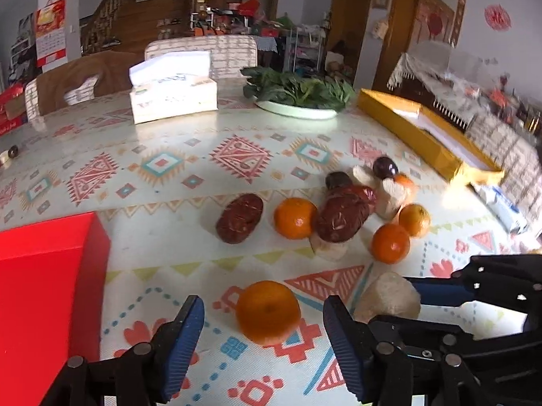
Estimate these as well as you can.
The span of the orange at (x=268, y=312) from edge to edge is 3 cm.
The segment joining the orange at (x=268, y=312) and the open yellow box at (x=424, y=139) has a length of 39 cm.
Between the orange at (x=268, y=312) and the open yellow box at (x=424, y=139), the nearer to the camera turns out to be the orange.
